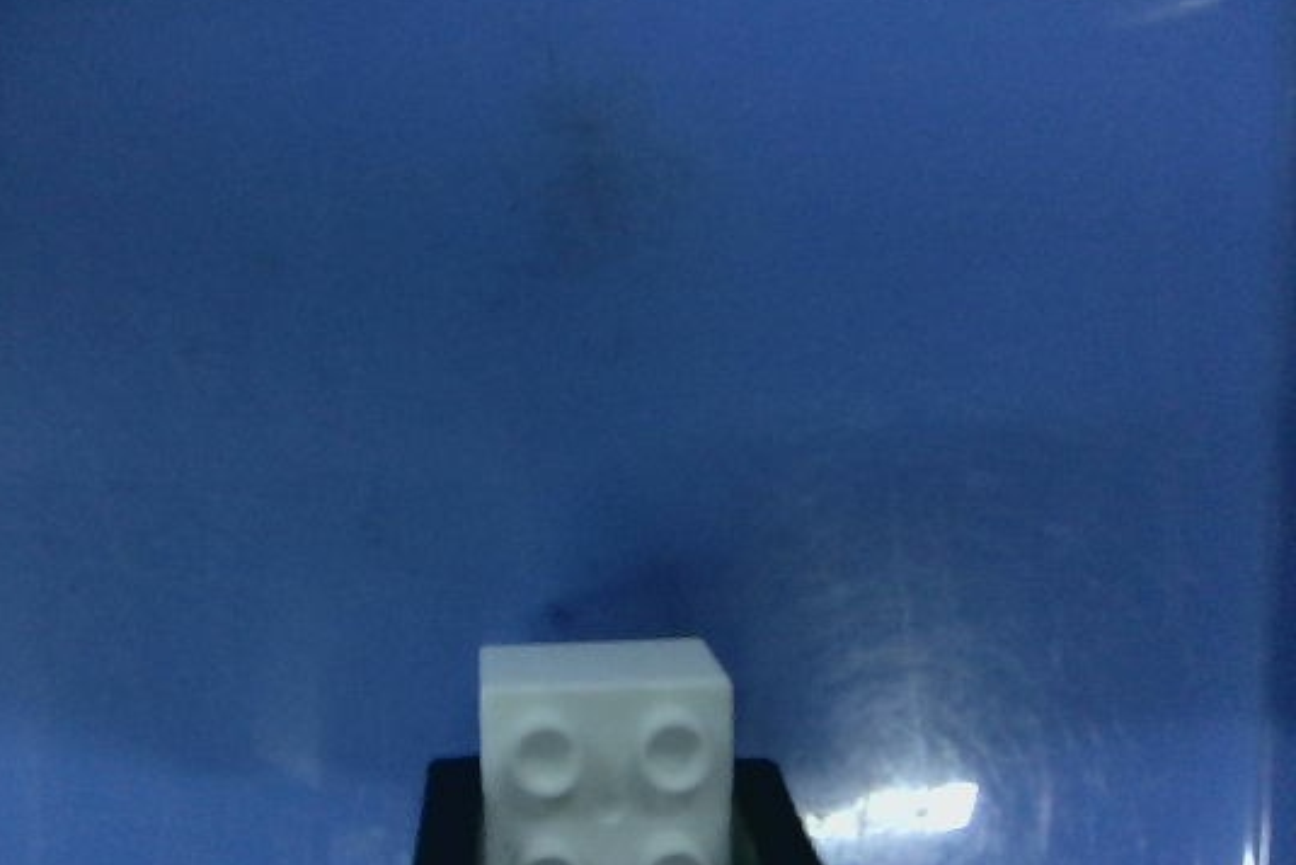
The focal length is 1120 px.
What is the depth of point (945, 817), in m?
0.165
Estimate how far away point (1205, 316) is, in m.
0.166
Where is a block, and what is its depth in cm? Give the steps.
Position in the image: (604, 735)
Edges: (484, 787), (731, 781)
Span in pixels = √((731 - 484)² + (787 - 781)²) = 247 px
Physical span ≈ 3.1 cm
Depth = focal length · physical span / span in pixels = 1120 · 3.1 / 247 = 14.1 cm
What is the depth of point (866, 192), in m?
0.163
